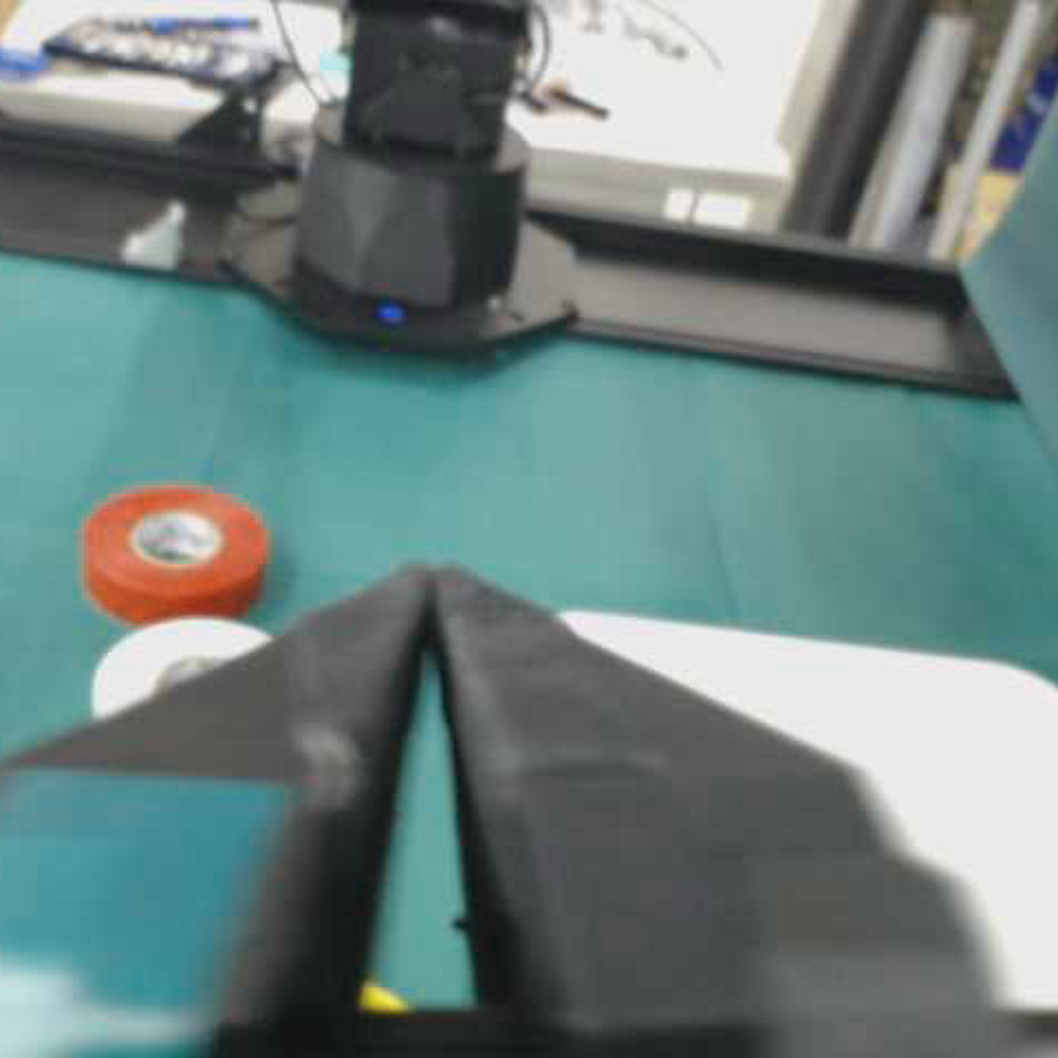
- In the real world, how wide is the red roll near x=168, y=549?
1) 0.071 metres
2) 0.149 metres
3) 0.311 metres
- 1
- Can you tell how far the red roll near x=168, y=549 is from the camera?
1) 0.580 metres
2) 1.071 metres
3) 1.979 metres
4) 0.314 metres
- 1
